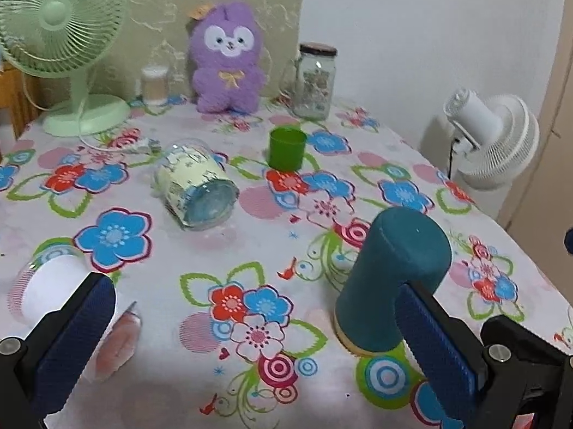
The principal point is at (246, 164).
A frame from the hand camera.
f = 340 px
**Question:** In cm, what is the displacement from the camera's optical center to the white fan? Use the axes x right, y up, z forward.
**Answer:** (65.7, 13.0, 69.8)

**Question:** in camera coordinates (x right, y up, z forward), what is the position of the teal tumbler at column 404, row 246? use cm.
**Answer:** (9.2, -4.0, 18.5)

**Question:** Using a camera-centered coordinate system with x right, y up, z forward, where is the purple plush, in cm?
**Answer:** (-4.8, 25.8, 58.9)

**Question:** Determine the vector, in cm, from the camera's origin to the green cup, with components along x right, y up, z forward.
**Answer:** (5.0, 5.7, 48.1)

